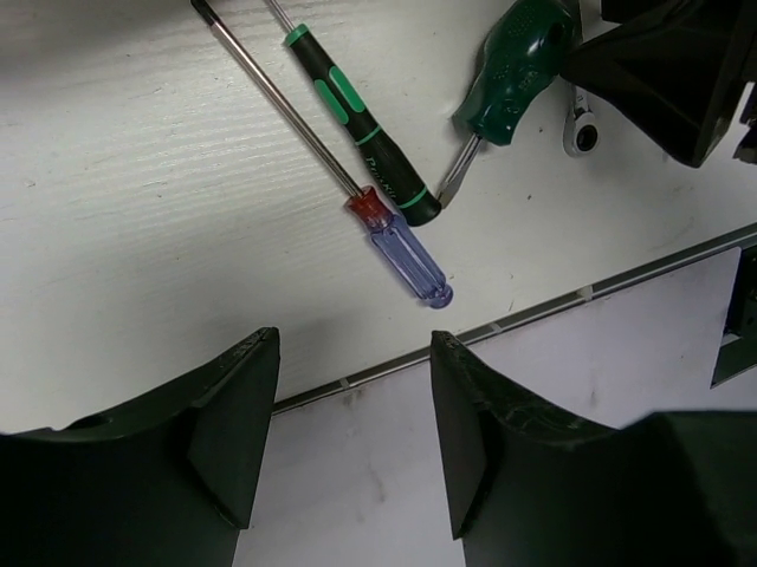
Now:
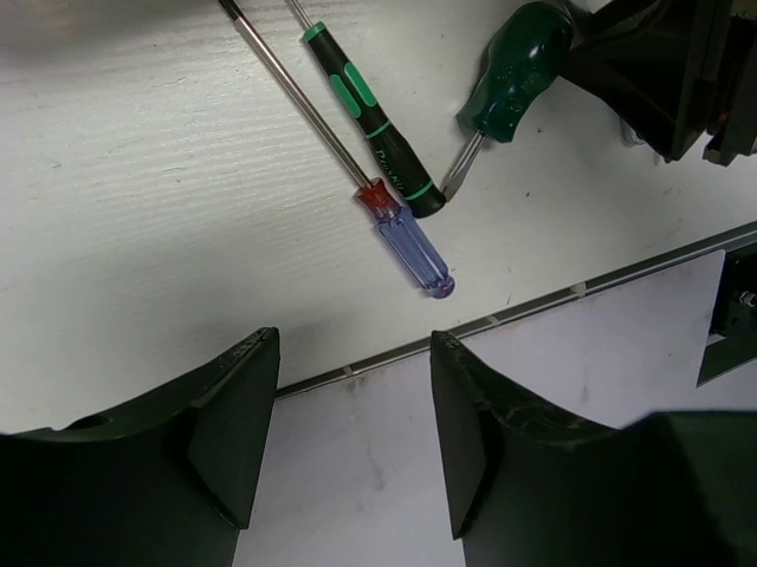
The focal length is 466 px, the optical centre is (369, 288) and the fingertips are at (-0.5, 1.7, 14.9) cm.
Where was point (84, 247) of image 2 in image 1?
[64, 266]
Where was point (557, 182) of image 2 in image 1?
[561, 184]
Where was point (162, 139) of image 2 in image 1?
[140, 154]
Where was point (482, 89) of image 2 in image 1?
[478, 90]
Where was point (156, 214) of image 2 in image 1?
[138, 231]
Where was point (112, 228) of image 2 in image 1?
[93, 246]
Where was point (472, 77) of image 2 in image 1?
[467, 77]
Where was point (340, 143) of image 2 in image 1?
[327, 151]
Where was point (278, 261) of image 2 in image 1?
[269, 274]
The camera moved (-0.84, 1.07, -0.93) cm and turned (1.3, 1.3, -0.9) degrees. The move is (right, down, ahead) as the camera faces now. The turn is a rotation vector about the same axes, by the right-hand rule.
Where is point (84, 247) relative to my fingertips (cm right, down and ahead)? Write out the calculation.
Same point in image 1: (64, 266)
Lens distortion: small
Corrected for the turn = (64, 266) rotated by (-1.3, -1.3, 0.9) degrees = (49, 271)
Disparity in x = 49 - 84 = -35 px
Pixels from centre = 49 - 369 = -320 px
Depth = (focal length * move right - pixels from centre * move ahead) / disparity = (466 * (-0.84) - (-320) * (-0.93)) / (-35) = (-391.44 - 297.6) / (-35) = -689.04 / (-35) = 19.7 cm
Right of the camera: about -12.2 cm
Down from the camera: about -1.7 cm
Offset = (right, down, depth) - fingertips = (-12.2, -1.7, 19.7) - (-0.5, 1.7, 14.9) = (-11.7, -3.4, 4.8) cm
If I closed now, would that point be between the fingertips? no
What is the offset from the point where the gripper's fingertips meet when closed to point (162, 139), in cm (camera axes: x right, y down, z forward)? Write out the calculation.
Same point in image 1: (140, 154)
Lens distortion: small
Corrected for the turn = (140, 154) rotated by (-1.3, -1.3, 0.9) degrees = (130, 160)
Disparity in x = 130 - 162 = -32 px
Pixels from centre = 130 - 369 = -239 px
Depth = (focal length * move right - pixels from centre * move ahead) / disparity = (466 * (-0.84) - (-239) * (-0.93)) / (-32) = (-391.44 - 222.27) / (-32) = -613.71 / (-32) = 19.2 cm
Right of the camera = (x - centre x) * depth / focal length = (162 - 369) * 19.2 / 466 = -8.5 cm
Down from the camera = (y - centre y) * depth / focal length = (139 - 288) * 19.2 / 466 = -6.1 cm
Offset = (right, down, depth) - fingertips = (-8.5, -6.1, 19.2) - (-0.5, 1.7, 14.9) = (-8.0, -7.8, 4.3) cm
If I closed now, would that point be between the fingertips? no
